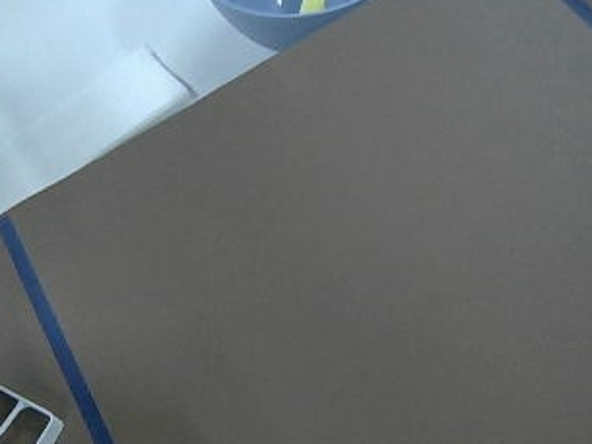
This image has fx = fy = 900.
Looking at this photo, would you say the surface at <462, 408> is nearer to the camera than the surface at <150, 256>? Answer yes or no.
Yes

How far is the surface at <266, 161> from the surface at <394, 373> (millimeters)? Tell me briefly.
A string stretched from the surface at <266, 161> to the surface at <394, 373> would measure 169 mm.

How far does the camera sit from the surface at <90, 443> (millimeters)? Tell me briefly.
The depth of the surface at <90, 443> is 515 mm.

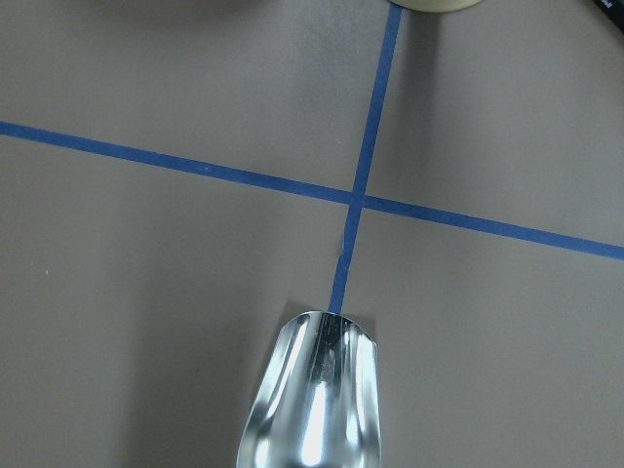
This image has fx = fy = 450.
How far is the surface at <351, 120> from the surface at <287, 135> (millimeters)? Tell me briefly.
A string stretched from the surface at <351, 120> to the surface at <287, 135> would measure 51 mm.

How far does the camera sit from the surface at <589, 112> (millimeters)? Tell me briefly.
The depth of the surface at <589, 112> is 353 mm.

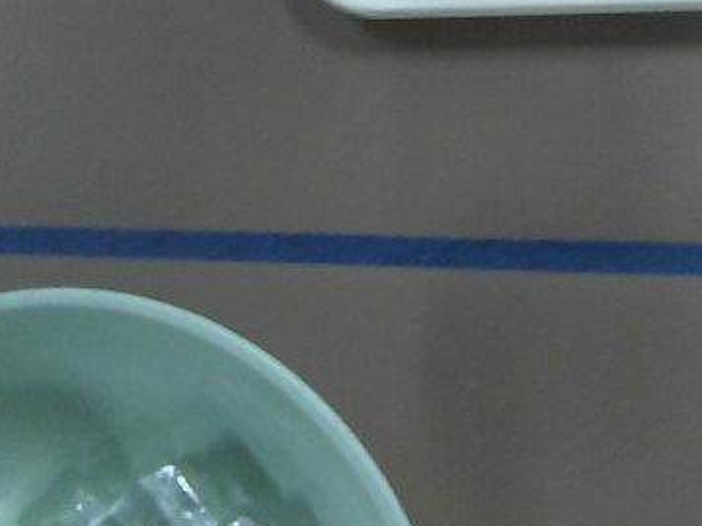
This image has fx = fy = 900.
How far is the surface at <683, 32> from the surface at <603, 369> (millimeters)? Tell me briefly.
A string stretched from the surface at <683, 32> to the surface at <603, 369> would measure 107 mm.

How far does the camera sit from the surface at <96, 423> (millimeters)? Tell me briefly.
The depth of the surface at <96, 423> is 207 mm.

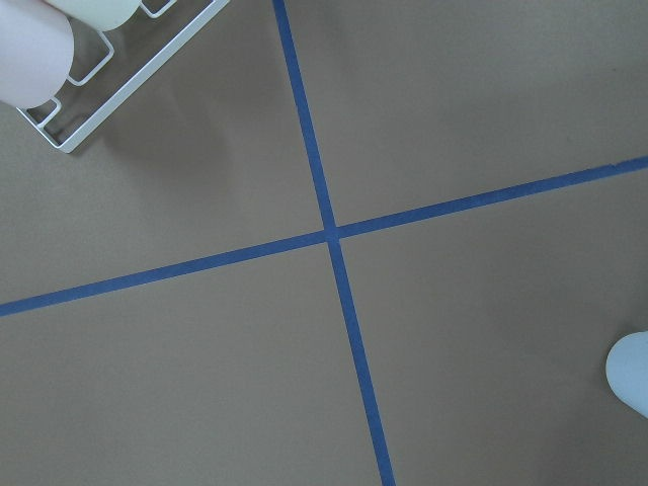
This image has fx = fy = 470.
How far is the surface at <453, 391> from the surface at <503, 256> (millimeters)? Tell me briefly.
A string stretched from the surface at <453, 391> to the surface at <503, 256> would measure 114 mm.

How far does the camera sit from the surface at <503, 256> (millimeters)? Tell me briefly.
The depth of the surface at <503, 256> is 376 mm.

